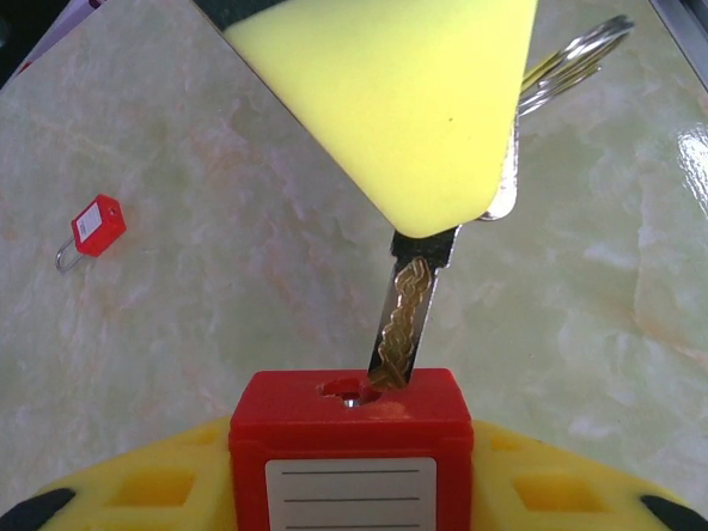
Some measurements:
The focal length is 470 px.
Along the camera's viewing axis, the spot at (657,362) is 22.2 cm out.
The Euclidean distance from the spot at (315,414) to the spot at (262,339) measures 26.5 cm.
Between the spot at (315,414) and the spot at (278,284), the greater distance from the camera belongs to the spot at (278,284).
